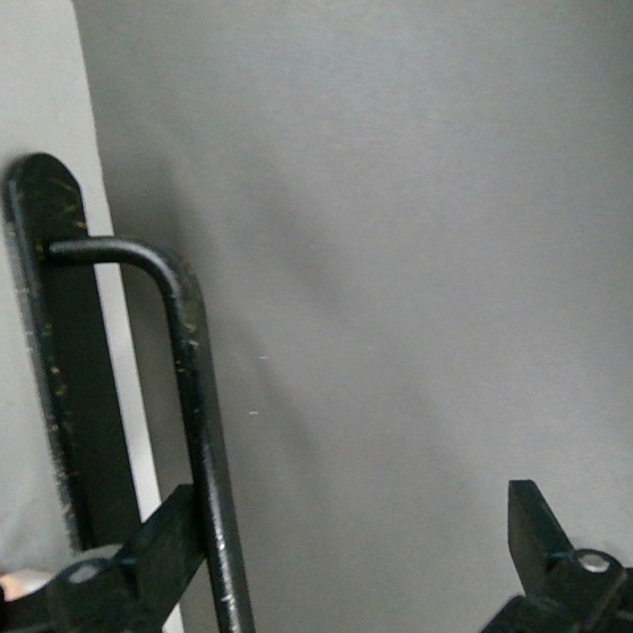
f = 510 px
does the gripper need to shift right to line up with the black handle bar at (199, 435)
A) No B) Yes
A
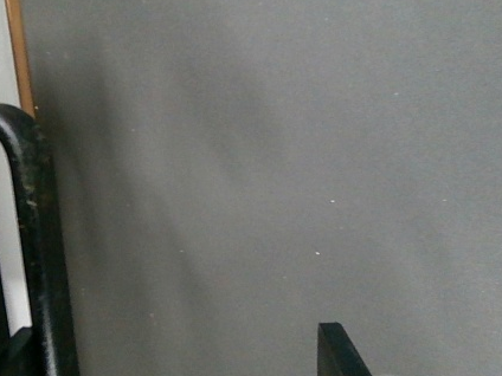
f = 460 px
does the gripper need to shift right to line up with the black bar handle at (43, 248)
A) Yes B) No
B
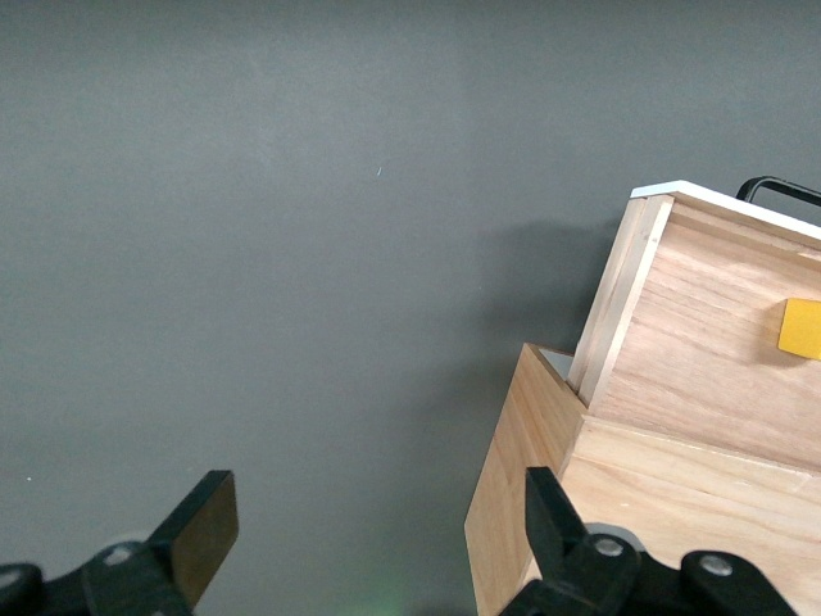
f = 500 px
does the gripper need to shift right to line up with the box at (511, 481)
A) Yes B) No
A
